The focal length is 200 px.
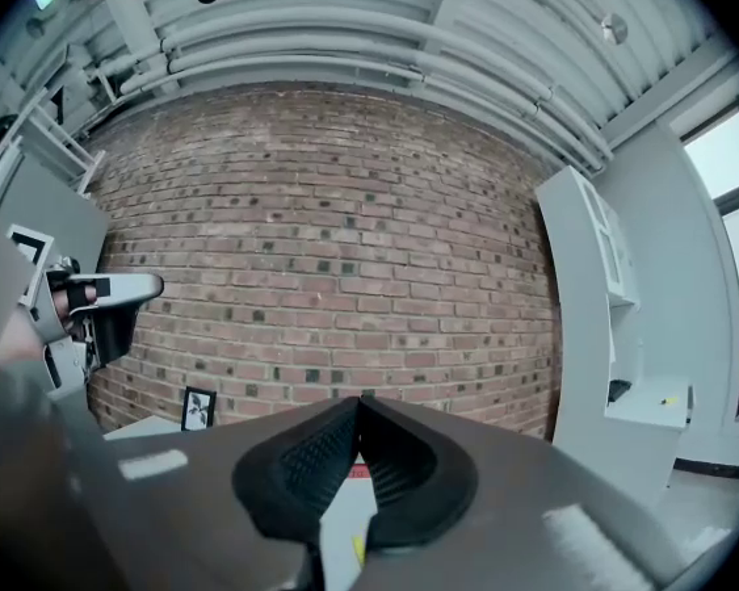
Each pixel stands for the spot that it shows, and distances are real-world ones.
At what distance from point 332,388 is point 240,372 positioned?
29.5 centimetres

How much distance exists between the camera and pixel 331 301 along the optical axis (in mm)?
626

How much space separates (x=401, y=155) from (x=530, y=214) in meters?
0.82

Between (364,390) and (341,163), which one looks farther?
(341,163)

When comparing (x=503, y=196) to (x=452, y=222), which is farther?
(x=503, y=196)

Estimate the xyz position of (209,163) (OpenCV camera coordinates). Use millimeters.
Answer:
(-682, -573, 614)

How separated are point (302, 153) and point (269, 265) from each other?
20.17 inches

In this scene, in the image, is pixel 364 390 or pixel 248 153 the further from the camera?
pixel 248 153

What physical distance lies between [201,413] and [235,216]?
0.68m

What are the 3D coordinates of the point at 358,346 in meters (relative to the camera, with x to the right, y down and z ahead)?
(-0.033, 0.162, 0.620)

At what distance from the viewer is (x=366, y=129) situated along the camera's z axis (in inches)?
31.23

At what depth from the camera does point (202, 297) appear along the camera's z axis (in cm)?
53.8

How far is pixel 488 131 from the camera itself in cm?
103.2

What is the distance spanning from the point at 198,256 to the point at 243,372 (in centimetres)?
43.0

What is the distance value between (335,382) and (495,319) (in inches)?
26.53

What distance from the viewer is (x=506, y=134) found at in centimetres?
109.3

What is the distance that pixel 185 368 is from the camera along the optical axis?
48.5cm

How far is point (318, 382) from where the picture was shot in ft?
1.88

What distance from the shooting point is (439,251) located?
74.2 centimetres

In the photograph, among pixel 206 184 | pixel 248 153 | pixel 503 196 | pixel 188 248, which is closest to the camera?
pixel 188 248

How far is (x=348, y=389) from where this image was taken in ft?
1.93

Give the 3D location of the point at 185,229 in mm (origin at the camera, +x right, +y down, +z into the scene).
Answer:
(-684, -252, 556)

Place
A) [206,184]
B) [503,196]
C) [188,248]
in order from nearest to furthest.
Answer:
[188,248]
[206,184]
[503,196]
